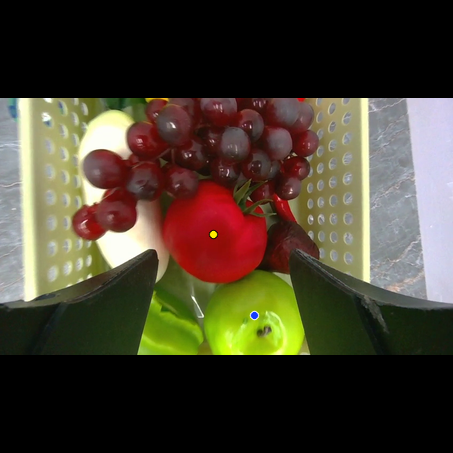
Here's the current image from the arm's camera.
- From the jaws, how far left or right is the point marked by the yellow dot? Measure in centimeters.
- 0.5 cm left
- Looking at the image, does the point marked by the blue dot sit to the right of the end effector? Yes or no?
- Yes
